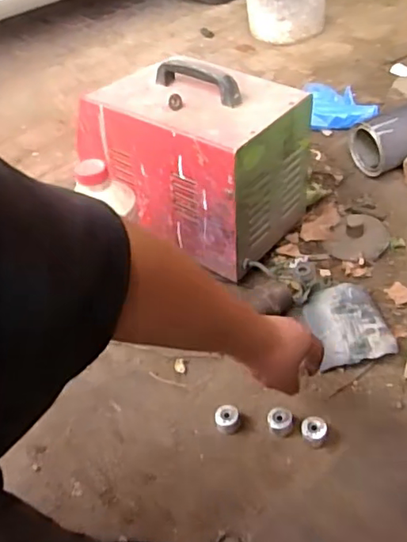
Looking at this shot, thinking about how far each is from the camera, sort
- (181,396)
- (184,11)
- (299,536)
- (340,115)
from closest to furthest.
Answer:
(299,536)
(181,396)
(340,115)
(184,11)

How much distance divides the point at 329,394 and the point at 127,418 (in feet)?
0.867

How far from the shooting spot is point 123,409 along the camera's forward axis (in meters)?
0.767

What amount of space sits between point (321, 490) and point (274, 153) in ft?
1.470

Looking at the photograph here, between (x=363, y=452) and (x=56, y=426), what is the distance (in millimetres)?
391

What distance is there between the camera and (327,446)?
2.200 ft

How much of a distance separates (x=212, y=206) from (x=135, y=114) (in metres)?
0.179

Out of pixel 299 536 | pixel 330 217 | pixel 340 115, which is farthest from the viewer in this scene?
pixel 340 115

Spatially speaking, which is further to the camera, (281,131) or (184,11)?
(184,11)

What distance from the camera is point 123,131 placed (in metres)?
0.850

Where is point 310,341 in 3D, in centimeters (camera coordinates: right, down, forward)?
(12.0, 7.8, 62.5)

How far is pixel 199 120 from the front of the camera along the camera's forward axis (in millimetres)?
782

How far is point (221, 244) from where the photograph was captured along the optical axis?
0.839 m

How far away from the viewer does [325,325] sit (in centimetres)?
79.6

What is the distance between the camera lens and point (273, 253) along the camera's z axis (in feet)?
3.093

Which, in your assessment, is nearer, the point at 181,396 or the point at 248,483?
the point at 248,483

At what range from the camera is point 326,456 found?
0.663 metres

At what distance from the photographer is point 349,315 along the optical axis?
79.7cm

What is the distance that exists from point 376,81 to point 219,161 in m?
0.729

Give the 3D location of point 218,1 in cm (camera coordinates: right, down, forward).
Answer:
(5.1, -92.5, 183.0)

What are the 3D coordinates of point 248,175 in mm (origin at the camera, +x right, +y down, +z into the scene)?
(63, -136, 776)

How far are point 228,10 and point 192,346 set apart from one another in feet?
5.185

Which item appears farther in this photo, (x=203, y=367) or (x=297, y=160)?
(x=297, y=160)
